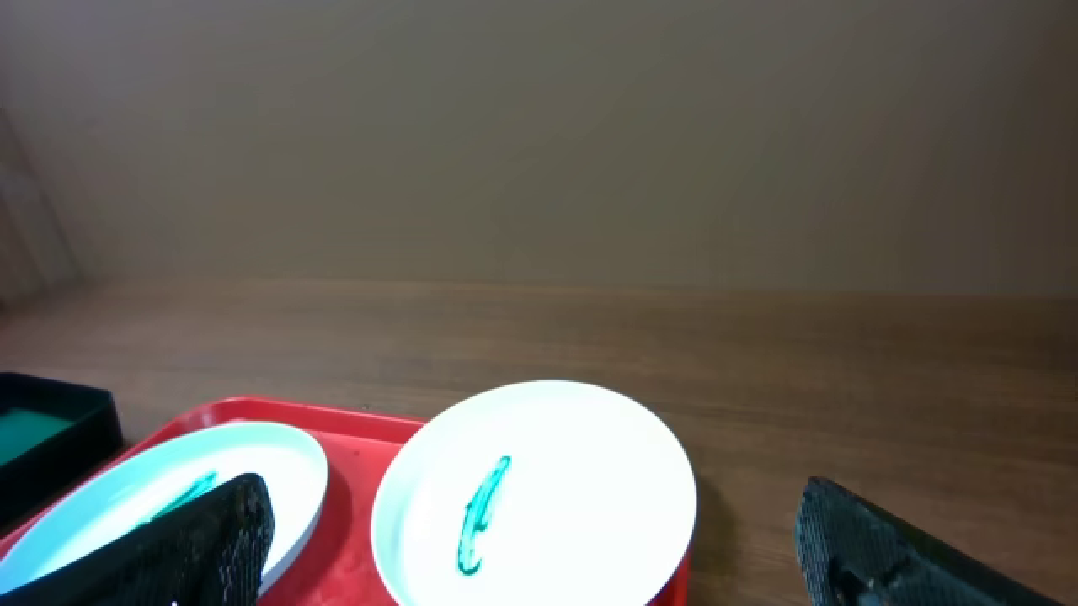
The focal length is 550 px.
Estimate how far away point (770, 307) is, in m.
0.554
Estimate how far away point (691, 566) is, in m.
0.292
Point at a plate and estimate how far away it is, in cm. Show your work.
Location: (533, 512)
Edges: (375, 494), (694, 491)
Span in pixels = √((694 - 375)² + (494 - 491)²) = 319 px
Physical span ≈ 18.4 cm
Depth = focal length × physical span / span in pixels = 550 × 18.4 / 319 = 31.7 cm
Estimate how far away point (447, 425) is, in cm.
37.2
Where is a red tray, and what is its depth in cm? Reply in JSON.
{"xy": [330, 578], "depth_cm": 30.5}
